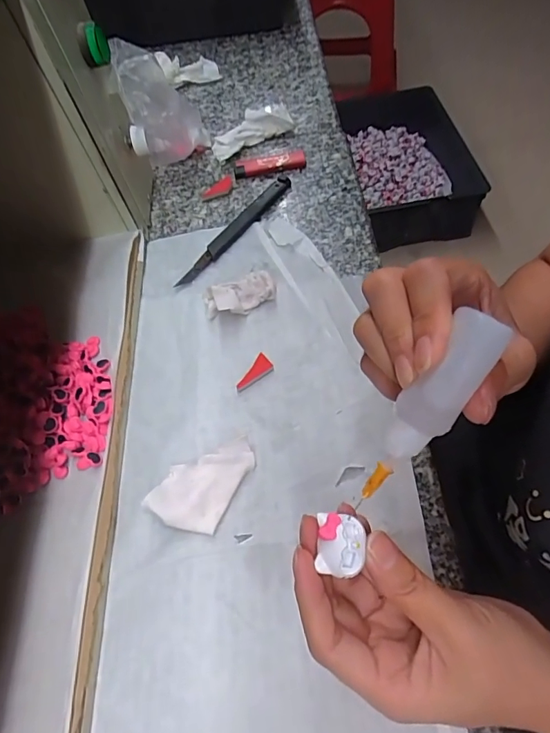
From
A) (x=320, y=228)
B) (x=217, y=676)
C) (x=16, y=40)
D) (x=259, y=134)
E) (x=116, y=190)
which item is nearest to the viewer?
(x=217, y=676)

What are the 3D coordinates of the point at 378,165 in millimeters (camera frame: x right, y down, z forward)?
(403, -778, 1754)

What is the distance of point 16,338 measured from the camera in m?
0.373

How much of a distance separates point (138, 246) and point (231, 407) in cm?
19.0

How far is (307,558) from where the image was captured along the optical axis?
0.629 feet

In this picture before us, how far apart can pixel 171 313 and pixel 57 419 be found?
12.9cm

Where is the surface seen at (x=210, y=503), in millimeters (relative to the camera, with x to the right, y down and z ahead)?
(-43, 91, 302)

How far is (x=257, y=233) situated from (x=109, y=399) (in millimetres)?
216

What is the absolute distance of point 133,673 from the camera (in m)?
0.266

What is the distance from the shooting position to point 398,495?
0.298m

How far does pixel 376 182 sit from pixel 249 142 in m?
1.305

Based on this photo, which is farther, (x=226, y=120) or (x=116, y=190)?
(x=226, y=120)

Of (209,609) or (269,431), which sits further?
(269,431)

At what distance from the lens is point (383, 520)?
29.3cm

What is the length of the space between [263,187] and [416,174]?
4.958 ft

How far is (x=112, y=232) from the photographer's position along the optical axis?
43.2 cm

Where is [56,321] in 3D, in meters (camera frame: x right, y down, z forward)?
(-0.211, -0.043, 0.437)

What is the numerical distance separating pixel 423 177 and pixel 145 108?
1.622 metres

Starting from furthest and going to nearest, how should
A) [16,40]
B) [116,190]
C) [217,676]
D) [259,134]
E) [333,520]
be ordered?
[259,134] → [116,190] → [16,40] → [217,676] → [333,520]

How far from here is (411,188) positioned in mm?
1721

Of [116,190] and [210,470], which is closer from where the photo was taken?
[210,470]

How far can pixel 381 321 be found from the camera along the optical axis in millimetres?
189

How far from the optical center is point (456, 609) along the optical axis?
18.4 centimetres
